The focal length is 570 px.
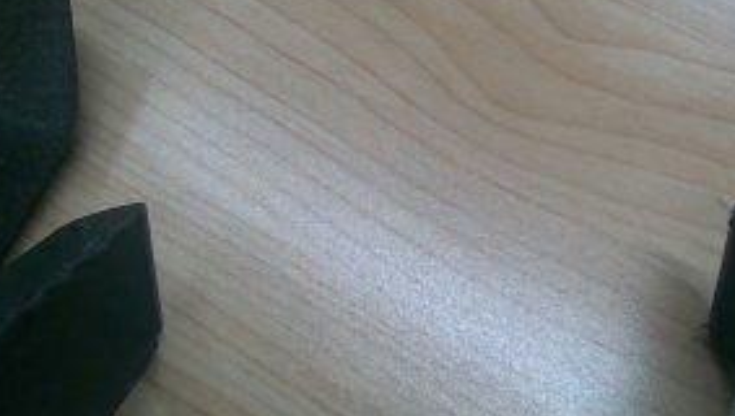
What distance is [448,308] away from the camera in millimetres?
102

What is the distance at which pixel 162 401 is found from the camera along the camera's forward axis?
0.097 m

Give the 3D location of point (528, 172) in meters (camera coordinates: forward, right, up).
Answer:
(0.113, 0.033, 0.007)

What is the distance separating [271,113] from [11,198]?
5.1cm

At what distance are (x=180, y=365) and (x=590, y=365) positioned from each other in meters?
0.071

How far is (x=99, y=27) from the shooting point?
5.27 inches

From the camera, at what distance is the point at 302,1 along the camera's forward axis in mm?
135

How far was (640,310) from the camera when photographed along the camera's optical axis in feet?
0.329

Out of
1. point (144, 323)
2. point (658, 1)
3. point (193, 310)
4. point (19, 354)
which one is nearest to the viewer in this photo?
point (19, 354)

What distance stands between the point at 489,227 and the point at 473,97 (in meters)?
0.031

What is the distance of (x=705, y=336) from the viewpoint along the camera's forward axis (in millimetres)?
98

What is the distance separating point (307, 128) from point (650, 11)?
86mm

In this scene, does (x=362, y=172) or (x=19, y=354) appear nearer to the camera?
(x=19, y=354)

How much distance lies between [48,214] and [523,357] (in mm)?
95

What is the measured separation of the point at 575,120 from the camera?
118 millimetres

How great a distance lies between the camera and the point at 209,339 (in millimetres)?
101

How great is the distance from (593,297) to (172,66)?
10.1 cm

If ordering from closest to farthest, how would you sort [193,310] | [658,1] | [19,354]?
[19,354] → [193,310] → [658,1]

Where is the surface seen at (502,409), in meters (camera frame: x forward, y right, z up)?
(0.094, 0.023, -0.034)

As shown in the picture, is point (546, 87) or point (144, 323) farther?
point (546, 87)

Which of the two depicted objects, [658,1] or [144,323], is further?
[658,1]

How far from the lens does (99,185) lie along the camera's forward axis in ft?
0.379

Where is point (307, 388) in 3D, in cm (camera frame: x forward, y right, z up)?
(9.7, -1.0, -3.1)
